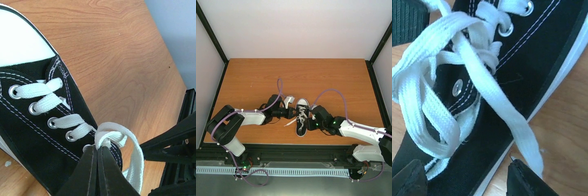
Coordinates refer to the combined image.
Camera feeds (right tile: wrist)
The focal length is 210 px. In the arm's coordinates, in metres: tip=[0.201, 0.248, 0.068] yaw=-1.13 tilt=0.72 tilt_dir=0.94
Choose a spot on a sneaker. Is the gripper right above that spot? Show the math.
Sneaker: pixel (518, 74)
Where the gripper would land: (486, 162)
Error right in the picture ≈ 0.019 m
Error up in the picture ≈ 0.051 m
Picture right, in the arm's axes = (cos(yaw), sin(yaw)) = (cos(-1.13), sin(-1.13)) = (0.427, -0.904)
Picture up, in the arm's axes = (-sin(yaw), cos(yaw)) = (0.904, 0.427)
Move = error right × picture right + error up × picture up = 0.019 × (0.427, -0.904) + 0.051 × (0.904, 0.427) = (0.054, 0.005) m
New position = tip + move = (0.201, 0.248) + (0.054, 0.005) = (0.255, 0.253) m
Length of the move = √(0.054² + 0.005²) = 0.054 m
Lined up (within 0.02 m)? 0.054 ≥ 0.02, so no
